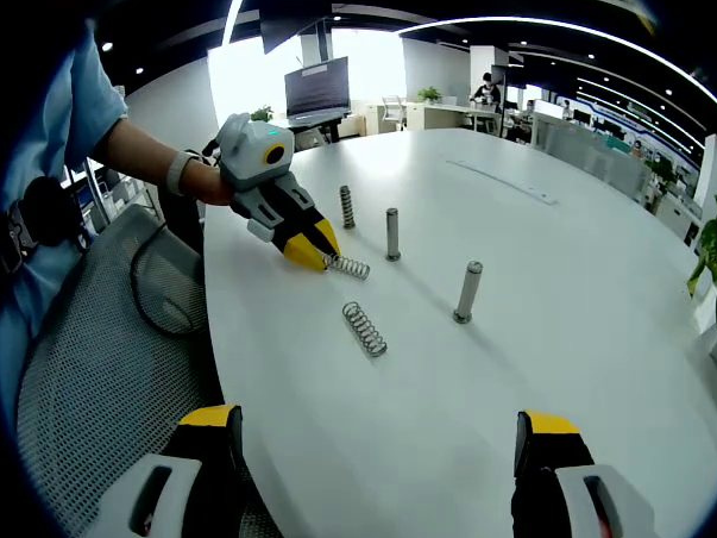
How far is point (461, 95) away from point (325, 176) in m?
5.604

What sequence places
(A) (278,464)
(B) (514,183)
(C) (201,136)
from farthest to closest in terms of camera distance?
(C) (201,136) > (B) (514,183) > (A) (278,464)

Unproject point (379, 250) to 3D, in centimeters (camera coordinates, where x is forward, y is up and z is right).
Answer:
(29.5, 2.2, 2.5)

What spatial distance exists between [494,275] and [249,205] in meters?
0.272

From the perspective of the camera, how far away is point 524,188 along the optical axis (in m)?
0.432

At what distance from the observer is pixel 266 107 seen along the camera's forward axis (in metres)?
2.827

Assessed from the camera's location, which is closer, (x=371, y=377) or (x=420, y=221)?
(x=371, y=377)

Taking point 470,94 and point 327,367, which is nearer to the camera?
point 327,367

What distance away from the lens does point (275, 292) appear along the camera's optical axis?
259 millimetres

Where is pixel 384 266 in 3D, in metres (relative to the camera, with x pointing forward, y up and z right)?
(0.273, 0.003, 0.028)

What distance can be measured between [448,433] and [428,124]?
402.0cm

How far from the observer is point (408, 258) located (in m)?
0.279

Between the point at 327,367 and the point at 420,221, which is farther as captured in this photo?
the point at 420,221

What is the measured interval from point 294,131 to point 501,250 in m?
0.773

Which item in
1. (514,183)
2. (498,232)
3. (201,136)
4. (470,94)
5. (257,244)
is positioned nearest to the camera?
(498,232)

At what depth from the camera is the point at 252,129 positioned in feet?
0.709

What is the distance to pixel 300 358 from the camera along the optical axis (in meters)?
0.193

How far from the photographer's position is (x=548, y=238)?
0.952 ft

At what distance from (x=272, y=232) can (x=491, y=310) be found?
9.05 inches

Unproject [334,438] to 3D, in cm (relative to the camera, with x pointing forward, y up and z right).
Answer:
(14.1, -11.2, -1.7)

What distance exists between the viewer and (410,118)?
3.437 metres

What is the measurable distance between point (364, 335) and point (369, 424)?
0.072 metres

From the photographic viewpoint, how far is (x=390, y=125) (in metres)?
4.003
